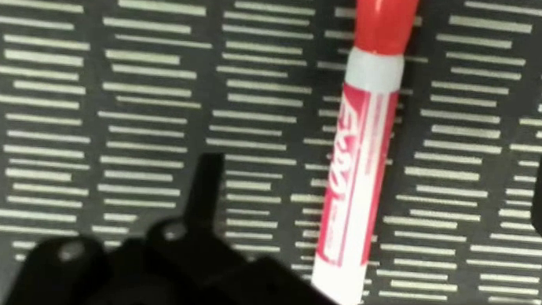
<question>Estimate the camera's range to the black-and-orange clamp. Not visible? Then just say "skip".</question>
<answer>skip</answer>
<question>Locate a red cap and estimate the distance from the camera (inches). Not visible? Then just say "skip".</question>
<answer><389, 10>, 6.3 in</answer>
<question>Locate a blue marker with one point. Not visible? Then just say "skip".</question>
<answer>skip</answer>
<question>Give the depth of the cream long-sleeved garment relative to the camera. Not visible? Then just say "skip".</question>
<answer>skip</answer>
<question>Does the gap between the lens and the red marker exceed 3 in? Not visible? Then just say "skip".</question>
<answer>yes</answer>
